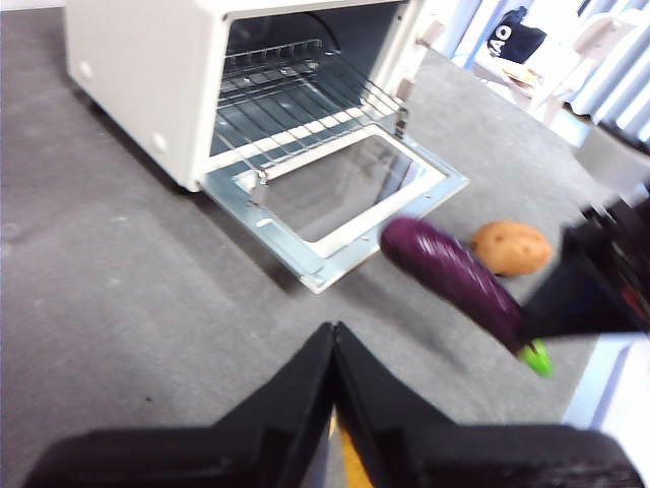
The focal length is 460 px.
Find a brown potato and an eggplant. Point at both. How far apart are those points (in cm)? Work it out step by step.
Brown potato: at (512, 248), depth: about 50.3 cm
Eggplant: at (457, 275), depth: about 34.8 cm
Difference in the image plane: about 10.3 cm
Depth difference = 50.3 - 34.8 = 15.5 cm
Distance = sqrt(difference in the image plane^2 + depth difference^2) = sqrt(10.3^2 + 15.5^2) = 18.6 cm
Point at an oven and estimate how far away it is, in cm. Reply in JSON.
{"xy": [131, 71], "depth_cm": 40.4}
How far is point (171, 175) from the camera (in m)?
0.436
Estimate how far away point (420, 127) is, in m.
0.718
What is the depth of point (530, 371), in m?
0.457
